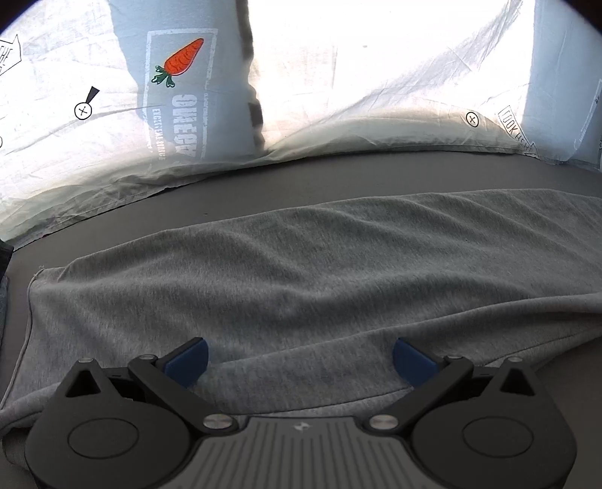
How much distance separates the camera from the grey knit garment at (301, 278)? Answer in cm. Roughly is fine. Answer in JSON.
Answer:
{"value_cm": 20}
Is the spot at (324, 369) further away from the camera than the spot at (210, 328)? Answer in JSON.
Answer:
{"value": false}
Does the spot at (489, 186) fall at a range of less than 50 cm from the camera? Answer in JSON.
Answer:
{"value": true}
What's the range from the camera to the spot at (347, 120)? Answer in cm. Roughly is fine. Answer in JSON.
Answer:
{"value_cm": 34}
